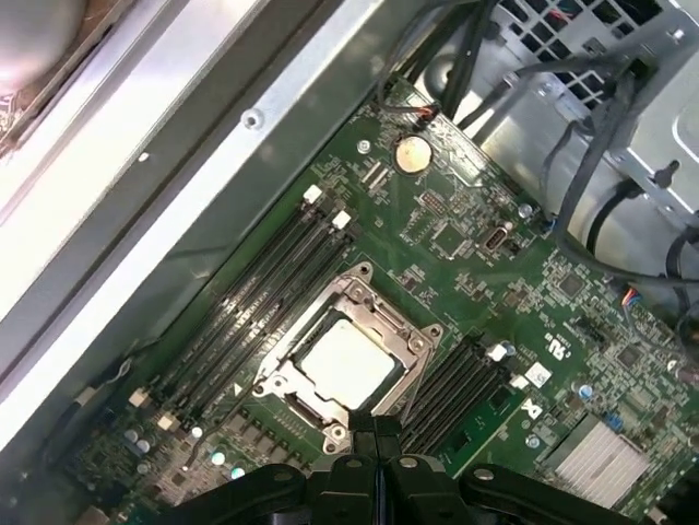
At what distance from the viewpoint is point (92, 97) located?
26.2 centimetres

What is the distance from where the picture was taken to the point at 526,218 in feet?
0.84

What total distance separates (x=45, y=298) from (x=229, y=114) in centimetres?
6.0

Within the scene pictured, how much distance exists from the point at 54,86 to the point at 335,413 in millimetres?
261

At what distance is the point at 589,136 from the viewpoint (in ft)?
0.86

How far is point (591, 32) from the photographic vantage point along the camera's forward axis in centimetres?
20.9

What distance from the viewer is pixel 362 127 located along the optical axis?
246mm

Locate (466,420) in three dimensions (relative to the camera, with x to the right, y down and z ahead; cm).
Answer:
(7.3, 9.4, 26.6)

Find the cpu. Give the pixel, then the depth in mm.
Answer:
(346,359), 250 mm

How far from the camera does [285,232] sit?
24.7 centimetres

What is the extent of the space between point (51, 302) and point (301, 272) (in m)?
0.16

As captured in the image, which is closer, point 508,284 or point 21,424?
point 21,424

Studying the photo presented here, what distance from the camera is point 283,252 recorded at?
250mm

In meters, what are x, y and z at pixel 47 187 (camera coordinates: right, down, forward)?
(-0.189, -0.050, 0.267)

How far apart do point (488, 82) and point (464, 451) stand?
0.721 ft

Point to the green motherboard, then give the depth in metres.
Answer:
(481, 252), 0.256 metres

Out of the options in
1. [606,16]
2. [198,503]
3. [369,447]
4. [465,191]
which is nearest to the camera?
[198,503]

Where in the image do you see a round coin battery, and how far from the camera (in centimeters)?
[411,153], 24.3 centimeters

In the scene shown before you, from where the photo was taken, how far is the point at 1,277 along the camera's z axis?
0.27 m
